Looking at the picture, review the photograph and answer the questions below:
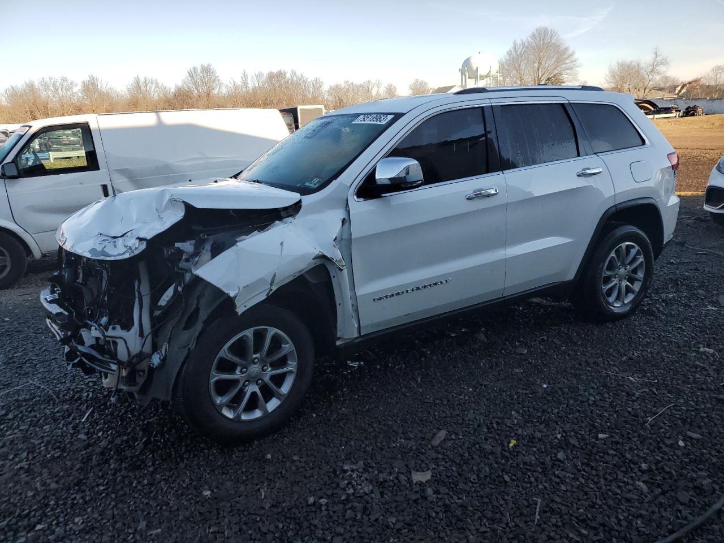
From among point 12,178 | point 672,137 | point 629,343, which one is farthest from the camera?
point 672,137

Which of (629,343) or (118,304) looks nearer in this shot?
(118,304)

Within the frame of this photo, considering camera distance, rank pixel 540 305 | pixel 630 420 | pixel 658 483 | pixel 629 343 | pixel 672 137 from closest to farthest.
pixel 658 483, pixel 630 420, pixel 629 343, pixel 540 305, pixel 672 137

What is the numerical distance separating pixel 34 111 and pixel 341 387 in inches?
2548

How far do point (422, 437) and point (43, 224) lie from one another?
6193 mm

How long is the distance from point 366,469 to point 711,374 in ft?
8.47

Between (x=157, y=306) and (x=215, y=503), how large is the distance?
3.50ft

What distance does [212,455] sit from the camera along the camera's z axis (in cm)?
301

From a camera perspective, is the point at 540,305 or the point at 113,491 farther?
the point at 540,305

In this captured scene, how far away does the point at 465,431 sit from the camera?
3145 millimetres

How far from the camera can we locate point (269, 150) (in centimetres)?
445

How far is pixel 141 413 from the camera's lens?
3459 mm

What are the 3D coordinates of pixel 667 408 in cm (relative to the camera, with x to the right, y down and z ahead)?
(193, 86, 328)

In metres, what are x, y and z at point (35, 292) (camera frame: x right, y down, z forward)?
(-4.08, 0.27, 6.50)

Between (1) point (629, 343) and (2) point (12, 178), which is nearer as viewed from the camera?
(1) point (629, 343)

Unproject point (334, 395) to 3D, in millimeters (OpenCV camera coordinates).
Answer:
(-190, 860, 3600)

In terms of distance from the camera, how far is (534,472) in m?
2.77

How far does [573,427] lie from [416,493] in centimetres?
112

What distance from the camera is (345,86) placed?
254ft

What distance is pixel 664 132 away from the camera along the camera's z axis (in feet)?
101

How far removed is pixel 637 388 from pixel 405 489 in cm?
187

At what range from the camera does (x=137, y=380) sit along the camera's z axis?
280 cm

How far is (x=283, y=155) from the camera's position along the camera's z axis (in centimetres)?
402
